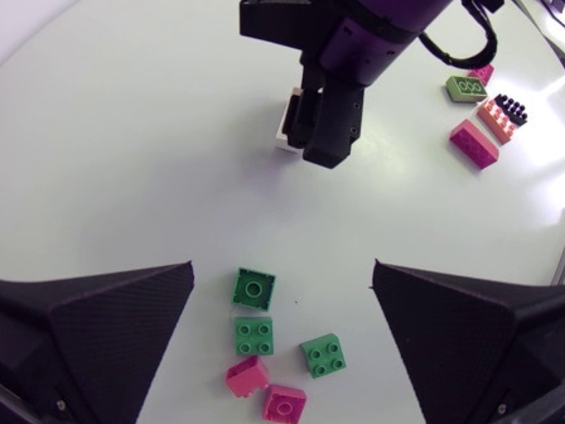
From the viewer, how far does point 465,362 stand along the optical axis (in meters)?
0.053

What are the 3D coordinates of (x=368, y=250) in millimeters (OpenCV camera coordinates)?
(83, 37, 265)

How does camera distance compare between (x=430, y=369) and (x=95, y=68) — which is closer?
(x=430, y=369)

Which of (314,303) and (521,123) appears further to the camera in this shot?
(521,123)

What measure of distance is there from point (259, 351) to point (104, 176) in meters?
0.227

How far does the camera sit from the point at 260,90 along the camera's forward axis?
0.291 m

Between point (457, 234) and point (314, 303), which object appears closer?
point (314, 303)

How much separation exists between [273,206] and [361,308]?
12.8 cm

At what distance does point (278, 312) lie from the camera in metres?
0.245

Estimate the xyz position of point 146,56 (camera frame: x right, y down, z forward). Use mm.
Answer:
(-169, -191, 289)

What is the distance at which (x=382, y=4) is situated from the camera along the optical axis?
0.110 metres

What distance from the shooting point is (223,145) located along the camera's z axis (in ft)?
0.896

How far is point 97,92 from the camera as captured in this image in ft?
0.895

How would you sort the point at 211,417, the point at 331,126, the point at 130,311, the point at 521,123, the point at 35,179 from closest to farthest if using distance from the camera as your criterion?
the point at 130,311, the point at 331,126, the point at 211,417, the point at 35,179, the point at 521,123

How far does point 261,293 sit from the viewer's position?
0.232 metres

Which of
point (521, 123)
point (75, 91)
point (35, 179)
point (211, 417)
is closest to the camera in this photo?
point (211, 417)

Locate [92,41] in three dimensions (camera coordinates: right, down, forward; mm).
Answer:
(-274, -240, 289)

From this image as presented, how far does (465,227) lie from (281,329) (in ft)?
0.758

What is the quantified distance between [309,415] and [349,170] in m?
0.248

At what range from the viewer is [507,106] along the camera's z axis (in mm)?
310

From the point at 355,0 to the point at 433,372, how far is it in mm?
165

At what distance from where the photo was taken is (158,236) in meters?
0.248

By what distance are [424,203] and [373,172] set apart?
0.219 feet
